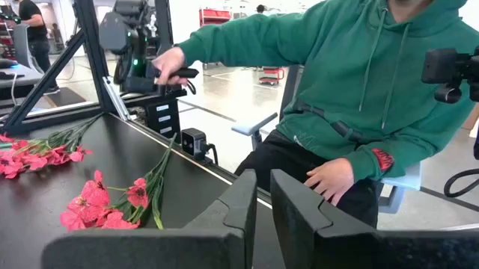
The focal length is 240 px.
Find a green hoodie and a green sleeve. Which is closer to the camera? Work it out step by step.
Green hoodie: at (360, 51), depth ≈ 52.5 cm
Green sleeve: at (257, 40), depth ≈ 61.9 cm
Depths: 52.5 < 61.9
Answer: green hoodie
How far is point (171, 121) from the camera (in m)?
0.900
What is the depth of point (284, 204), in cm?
8.1
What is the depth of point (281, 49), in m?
0.633
